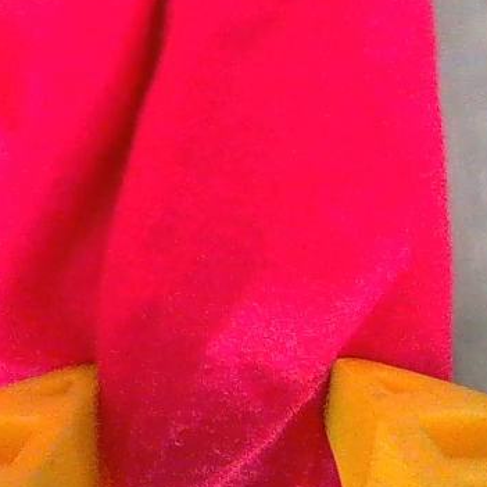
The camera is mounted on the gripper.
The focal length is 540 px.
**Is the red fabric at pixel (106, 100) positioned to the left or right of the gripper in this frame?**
Left

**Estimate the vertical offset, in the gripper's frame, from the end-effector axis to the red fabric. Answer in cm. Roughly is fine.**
Up 5 centimeters

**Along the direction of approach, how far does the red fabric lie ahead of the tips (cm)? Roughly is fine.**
1 centimeter

